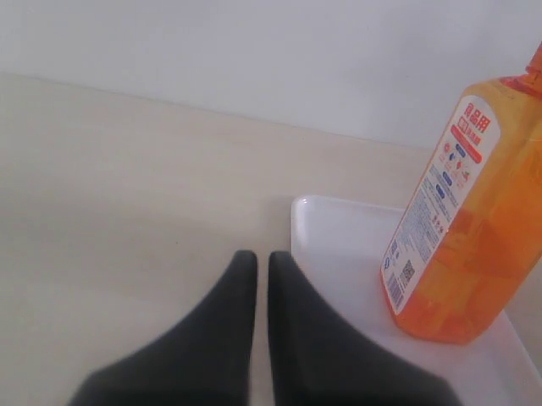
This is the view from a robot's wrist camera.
Input: Who is nearer to the camera, the orange soap bottle located at (x=474, y=212) or the white tray located at (x=339, y=245)?
Output: the orange soap bottle
Input: Who is nearer to the camera, the spot at (x=172, y=82) or the spot at (x=424, y=282)?
Output: the spot at (x=424, y=282)
Input: Who is nearer to the camera, the spot at (x=136, y=164) or the spot at (x=317, y=53)?
Output: the spot at (x=136, y=164)
Input: What's the camera's distance to the spot at (x=16, y=110)? A rough figure will do.
Output: 56 cm
Input: What's the length of the vector from the orange soap bottle located at (x=474, y=212) to the white tray located at (x=339, y=245)? A rough figure will do.
Output: 17 cm
